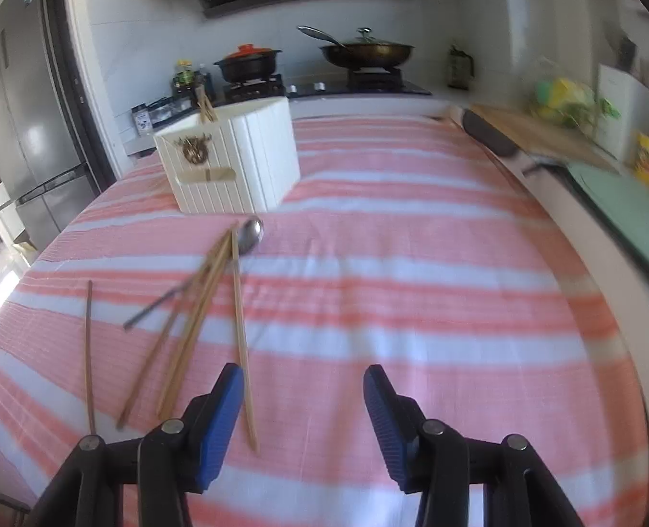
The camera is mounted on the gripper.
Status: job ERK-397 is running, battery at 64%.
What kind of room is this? A kitchen
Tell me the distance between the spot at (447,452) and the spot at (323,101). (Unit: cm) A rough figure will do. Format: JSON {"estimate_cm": 80}
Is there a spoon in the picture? Yes, there is a metal spoon.
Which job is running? ERK-397
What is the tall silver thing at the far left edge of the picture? It looks like a refrigerator.
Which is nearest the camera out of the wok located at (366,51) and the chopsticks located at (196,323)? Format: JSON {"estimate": "chopsticks"}
